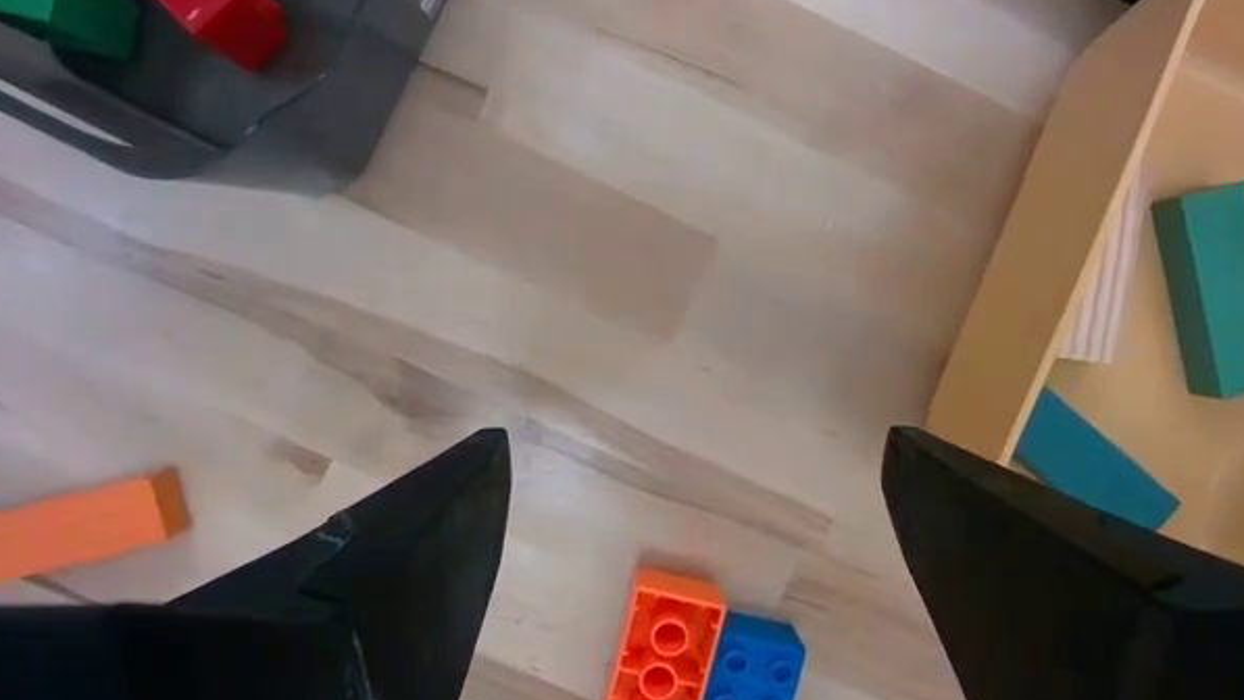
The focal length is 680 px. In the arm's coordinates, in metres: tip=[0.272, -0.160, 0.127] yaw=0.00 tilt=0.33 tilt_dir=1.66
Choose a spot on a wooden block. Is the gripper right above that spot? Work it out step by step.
Wooden block: pixel (80, 528)
Where the gripper would land: (692, 387)
Error right in the image: about -0.213 m
Error up in the image: about -0.048 m
Image right, in the arm's axes = (cos(yaw), sin(yaw)) = (cos(0.00), sin(0.00)) = (1.000, 0.000)
Image up, in the arm's axes = (-sin(yaw), cos(yaw)) = (0.000, 1.000)
Move = error right * image right + error up * image up = -0.213 * (1.000, 0.000) + (-0.048) * (0.000, 1.000) = (-0.213, -0.048) m
New position = tip + move = (0.272, -0.160) + (-0.213, -0.048) = (0.059, -0.208) m
Distance to move = sqrt((-0.213)^2 + (-0.048)^2) = 0.218 m
Lined up (within 0.02 m)? 0.218 >= 0.02, so no
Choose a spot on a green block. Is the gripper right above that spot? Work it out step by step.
Green block: pixel (1209, 244)
Where the gripper would land: (692, 387)
Error right in the image: about 0.178 m
Error up in the image: about 0.050 m
Image right, in the arm's axes = (cos(yaw), sin(yaw)) = (cos(0.00), sin(0.00)) = (1.000, 0.000)
Image up, in the arm's axes = (-sin(yaw), cos(yaw)) = (0.000, 1.000)
Move = error right * image right + error up * image up = 0.178 * (1.000, 0.000) + 0.050 * (0.000, 1.000) = (0.178, 0.050) m
New position = tip + move = (0.272, -0.160) + (0.178, 0.050) = (0.450, -0.110) m
Distance to move = sqrt(0.178^2 + 0.050^2) = 0.185 m
Lined up (within 0.02 m)? 0.185 >= 0.02, so no
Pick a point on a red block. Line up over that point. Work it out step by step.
Red block: pixel (228, 11)
Where the gripper would land: (692, 387)
Error right in the image: about -0.144 m
Error up in the image: about 0.119 m
Image right, in the arm's axes = (cos(yaw), sin(yaw)) = (cos(0.00), sin(0.00)) = (1.000, 0.000)
Image up, in the arm's axes = (-sin(yaw), cos(yaw)) = (0.000, 1.000)
Move = error right * image right + error up * image up = -0.144 * (1.000, 0.000) + 0.119 * (0.000, 1.000) = (-0.144, 0.119) m
New position = tip + move = (0.272, -0.160) + (-0.144, 0.119) = (0.128, -0.041) m
Distance to move = sqrt((-0.144)^2 + 0.119^2) = 0.187 m
Lined up already (within 0.02 m)? 0.187 >= 0.02, so no
